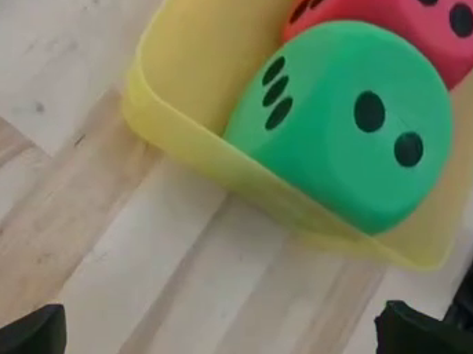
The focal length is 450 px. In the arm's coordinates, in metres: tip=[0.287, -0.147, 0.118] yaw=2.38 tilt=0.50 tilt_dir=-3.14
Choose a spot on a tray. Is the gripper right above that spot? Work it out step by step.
Tray: pixel (188, 73)
Where the gripper would land: (103, 277)
Offset right in the picture ≈ 0.049 m
Offset up in the picture ≈ 0.113 m
Picture right, in the arm's axes = (cos(yaw), sin(yaw)) = (cos(2.38), sin(2.38)) = (-0.724, 0.690)
Picture up, in the arm's axes = (-sin(yaw), cos(yaw)) = (-0.690, -0.724)
Move = offset right * picture right + offset up * picture up = 0.049 * (-0.724, 0.690) + 0.113 * (-0.690, -0.724) = (-0.113, -0.048) m
Goal = tip + move = (0.287, -0.147) + (-0.113, -0.048) = (0.174, -0.195) m
Length of the move = sqrt((-0.113)^2 + (-0.048)^2) = 0.123 m
Lined up (within 0.02 m)? 0.123 >= 0.02, so no
